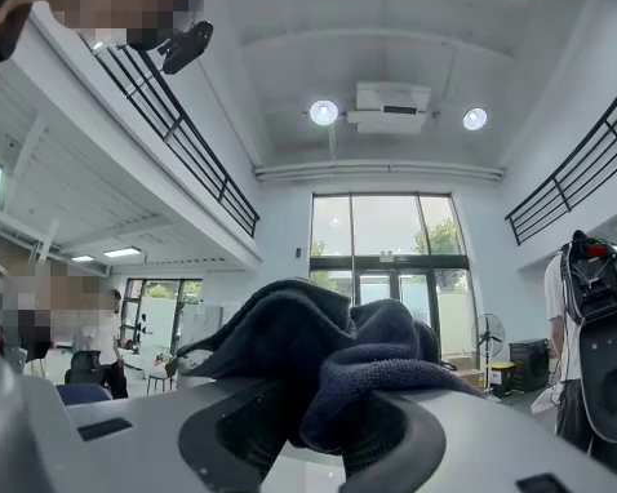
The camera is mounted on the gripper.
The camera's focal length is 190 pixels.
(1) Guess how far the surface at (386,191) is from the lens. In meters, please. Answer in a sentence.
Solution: It's about 4.36m away.
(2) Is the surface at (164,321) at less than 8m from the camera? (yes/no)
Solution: Yes.
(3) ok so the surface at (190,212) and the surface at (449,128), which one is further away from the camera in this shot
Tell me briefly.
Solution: The surface at (449,128), I'd say.
